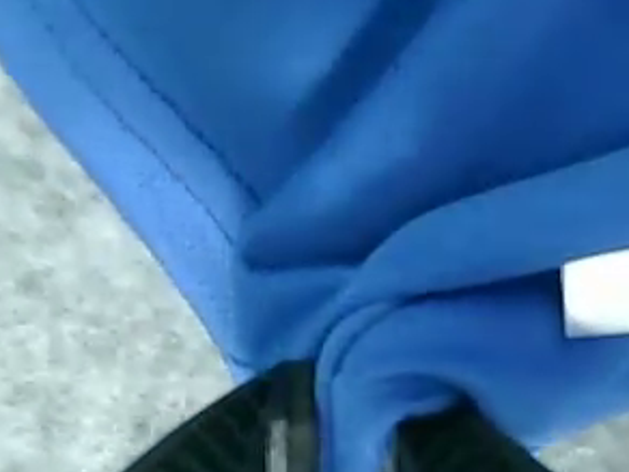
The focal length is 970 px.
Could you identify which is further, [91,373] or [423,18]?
[91,373]

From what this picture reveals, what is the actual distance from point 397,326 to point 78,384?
2.92 inches

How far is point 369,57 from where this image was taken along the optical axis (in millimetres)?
126

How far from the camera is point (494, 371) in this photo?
12.8 cm

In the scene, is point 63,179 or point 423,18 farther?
point 63,179

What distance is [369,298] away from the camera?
12.9 centimetres

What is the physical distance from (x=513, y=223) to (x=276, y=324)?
0.117ft

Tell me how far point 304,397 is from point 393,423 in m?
0.012

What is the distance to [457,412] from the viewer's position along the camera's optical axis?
0.122 m

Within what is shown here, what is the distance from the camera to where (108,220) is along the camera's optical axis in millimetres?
161

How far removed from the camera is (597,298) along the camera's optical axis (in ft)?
0.427

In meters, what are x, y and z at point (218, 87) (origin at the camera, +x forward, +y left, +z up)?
(0.128, 0.012, 0.019)

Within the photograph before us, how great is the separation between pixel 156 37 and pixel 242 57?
0.011 m

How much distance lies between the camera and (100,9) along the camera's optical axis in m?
0.126

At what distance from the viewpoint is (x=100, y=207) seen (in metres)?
0.159

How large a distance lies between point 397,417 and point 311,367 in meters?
0.014

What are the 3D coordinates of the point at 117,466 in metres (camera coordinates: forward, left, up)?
(0.187, 0.037, -0.043)

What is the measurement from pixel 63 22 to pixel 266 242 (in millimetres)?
38

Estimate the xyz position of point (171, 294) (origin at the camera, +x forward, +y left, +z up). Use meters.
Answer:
(0.169, 0.024, -0.010)

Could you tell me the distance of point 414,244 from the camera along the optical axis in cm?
12.7
